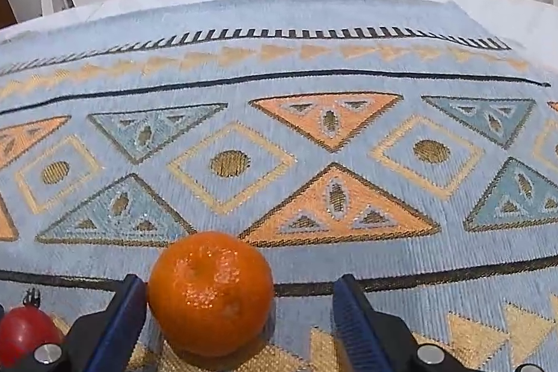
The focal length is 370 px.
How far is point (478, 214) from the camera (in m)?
0.141
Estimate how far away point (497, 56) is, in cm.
21.8
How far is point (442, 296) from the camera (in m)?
0.123
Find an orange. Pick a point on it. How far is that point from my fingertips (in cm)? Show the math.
Where the fingertips would meet: pixel (241, 291), depth ~ 12.9 cm
Orange: pixel (211, 292), depth ~ 10.7 cm
Forward = object depth - fingertip depth = 10.7 - 12.9 = -2.2 cm
Right of the fingertips ~ -0.9 cm
Down from the fingertips ~ -0.6 cm
Distance = sqrt(forward**2 + right**2 + down**2) = sqrt((-2.2)**2 + (-0.9)**2 + (-0.6)**2) = 2.5 cm
